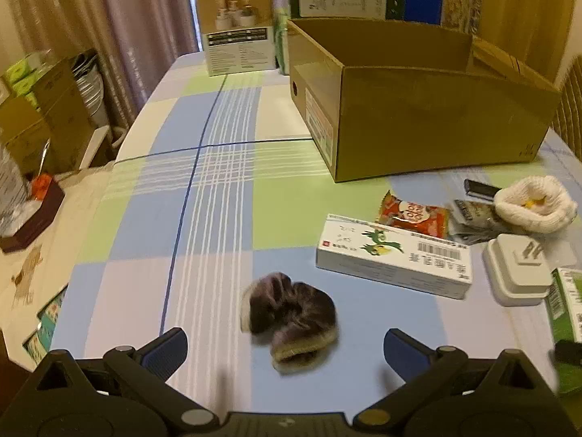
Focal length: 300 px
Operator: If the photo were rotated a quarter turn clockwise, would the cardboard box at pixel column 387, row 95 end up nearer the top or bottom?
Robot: bottom
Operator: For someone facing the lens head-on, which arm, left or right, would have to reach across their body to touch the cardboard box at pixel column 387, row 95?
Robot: right
